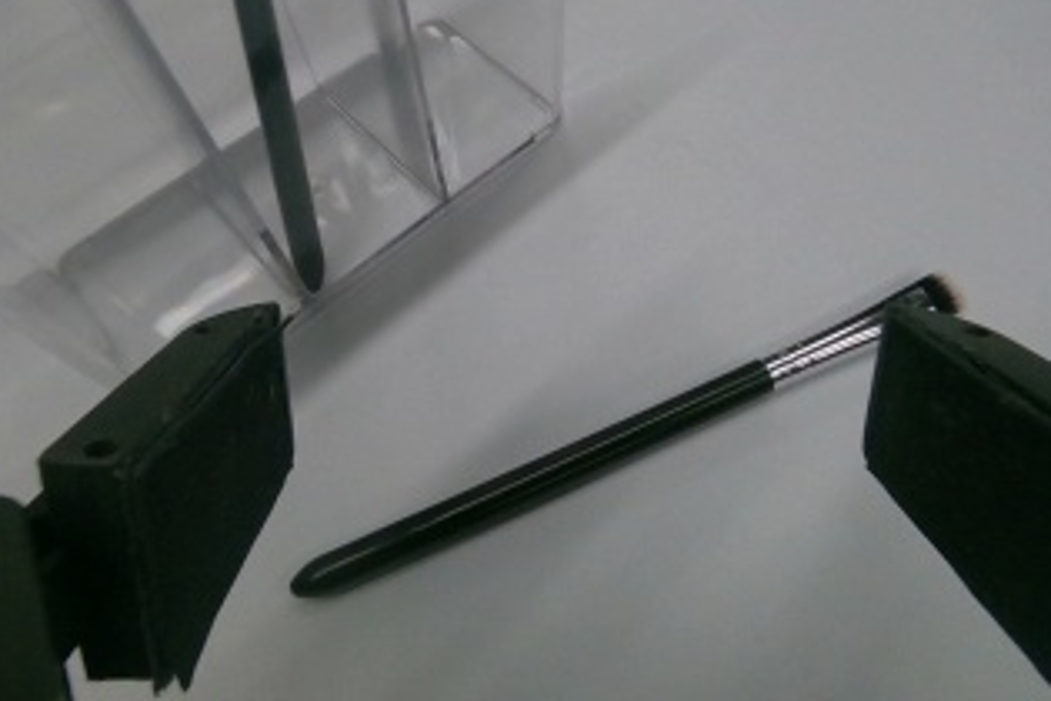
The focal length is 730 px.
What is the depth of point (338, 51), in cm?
12.4
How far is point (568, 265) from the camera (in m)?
0.171
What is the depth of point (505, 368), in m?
0.159
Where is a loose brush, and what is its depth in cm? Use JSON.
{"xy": [612, 442], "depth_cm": 14.5}
